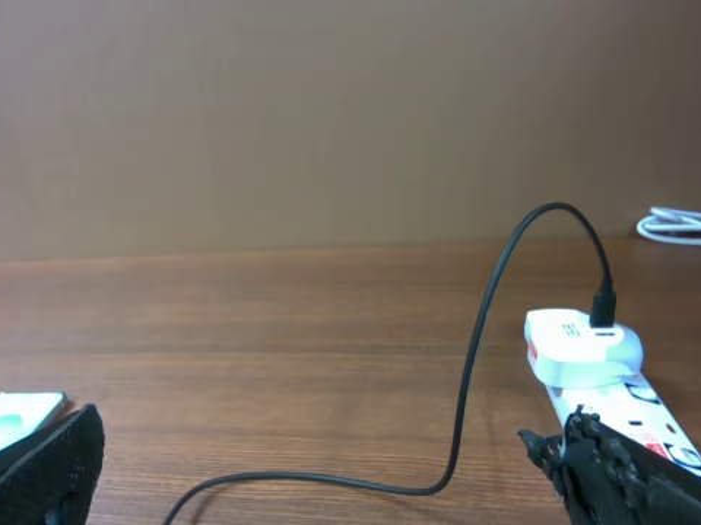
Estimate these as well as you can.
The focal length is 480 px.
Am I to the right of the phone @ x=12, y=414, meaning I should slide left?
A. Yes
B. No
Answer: A.
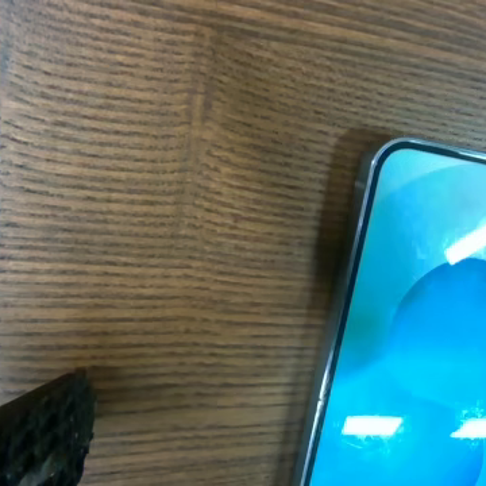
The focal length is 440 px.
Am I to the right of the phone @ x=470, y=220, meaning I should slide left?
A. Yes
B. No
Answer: B.
